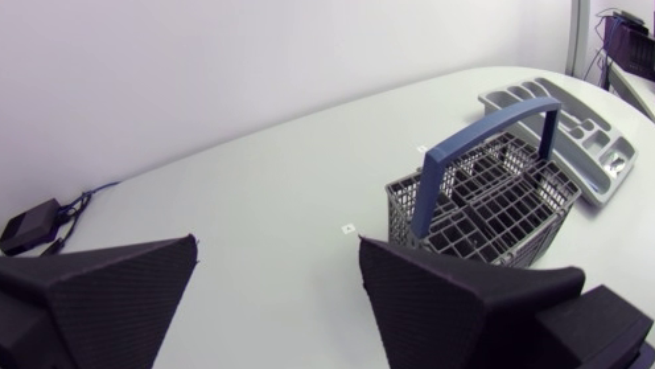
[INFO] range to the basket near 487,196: 29.5 cm.
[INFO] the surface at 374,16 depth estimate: 65.2 cm.
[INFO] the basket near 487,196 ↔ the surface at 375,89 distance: 55.5 cm.
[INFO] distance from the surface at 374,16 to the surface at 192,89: 47.4 cm.
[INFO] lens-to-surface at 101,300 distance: 4.7 cm.
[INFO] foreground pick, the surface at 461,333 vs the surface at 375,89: The surface at 461,333.
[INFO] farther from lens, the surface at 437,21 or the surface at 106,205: The surface at 437,21.
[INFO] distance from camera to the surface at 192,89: 60.1 cm.
